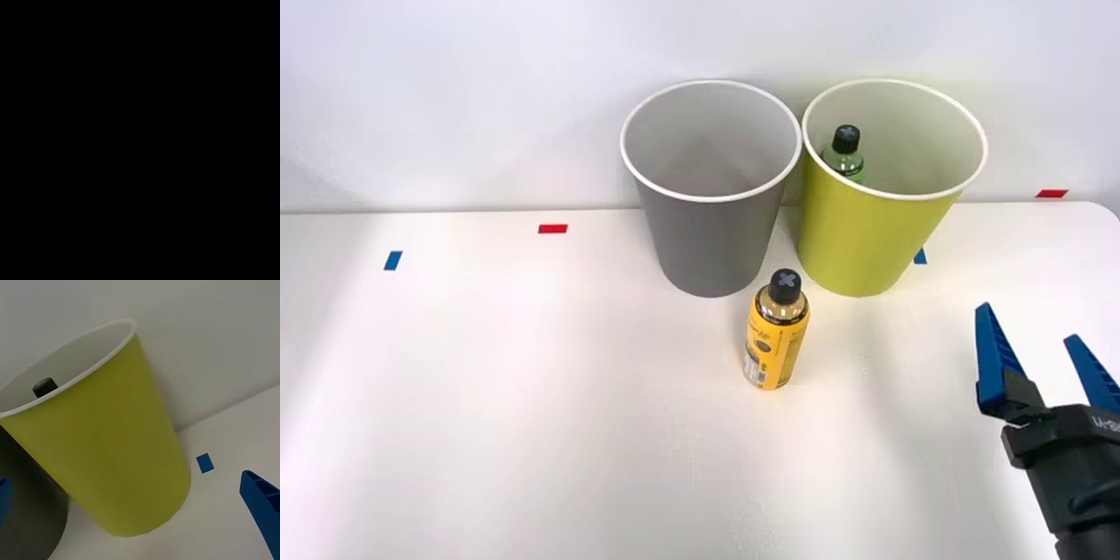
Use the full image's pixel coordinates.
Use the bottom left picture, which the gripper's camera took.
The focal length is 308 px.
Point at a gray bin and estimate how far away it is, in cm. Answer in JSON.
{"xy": [25, 517], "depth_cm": 40.4}
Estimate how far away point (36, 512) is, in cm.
42.3
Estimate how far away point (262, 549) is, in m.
0.309
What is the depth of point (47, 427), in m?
0.302
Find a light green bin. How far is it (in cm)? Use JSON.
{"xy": [104, 455], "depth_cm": 32.9}
